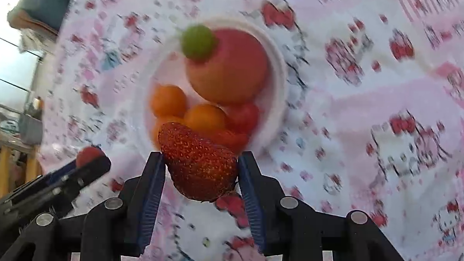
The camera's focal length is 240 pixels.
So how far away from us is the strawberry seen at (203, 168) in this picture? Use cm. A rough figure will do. 11
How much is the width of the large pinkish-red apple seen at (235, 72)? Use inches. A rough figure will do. 3
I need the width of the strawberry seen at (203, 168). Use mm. 43
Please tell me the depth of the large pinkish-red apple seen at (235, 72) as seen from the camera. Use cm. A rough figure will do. 21
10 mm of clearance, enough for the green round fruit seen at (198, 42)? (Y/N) N
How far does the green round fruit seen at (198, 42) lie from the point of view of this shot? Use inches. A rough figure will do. 8
